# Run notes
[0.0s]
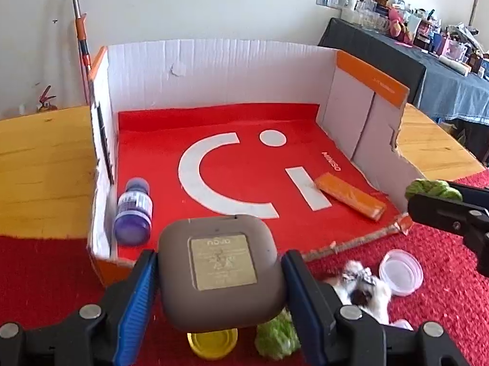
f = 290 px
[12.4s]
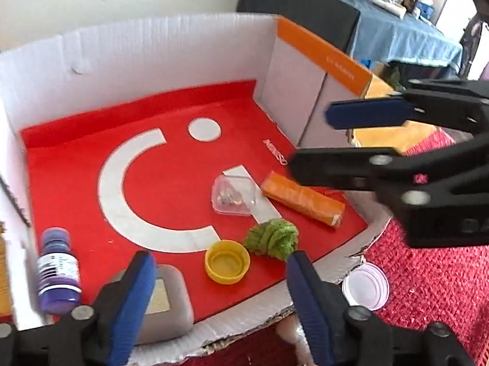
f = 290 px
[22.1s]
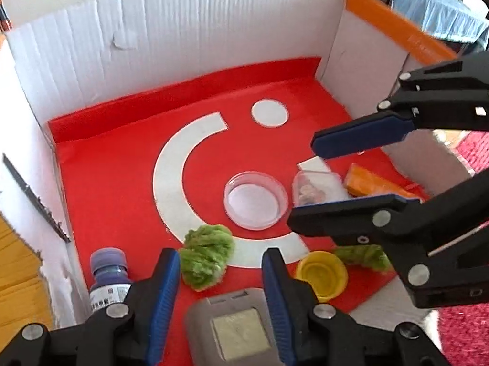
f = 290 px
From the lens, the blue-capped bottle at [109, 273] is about 14 cm away.
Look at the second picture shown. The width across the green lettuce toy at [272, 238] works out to 4 cm.
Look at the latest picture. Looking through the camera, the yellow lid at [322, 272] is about 16 cm away.
